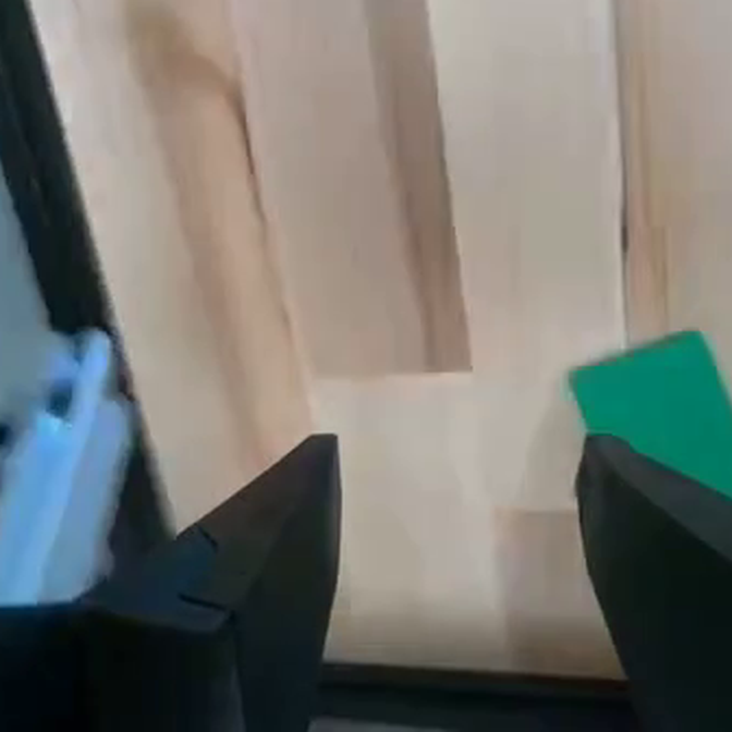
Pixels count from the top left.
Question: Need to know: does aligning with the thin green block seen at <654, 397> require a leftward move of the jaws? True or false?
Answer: False.

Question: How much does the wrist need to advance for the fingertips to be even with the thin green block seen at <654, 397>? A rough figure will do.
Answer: Roughly 2 in.

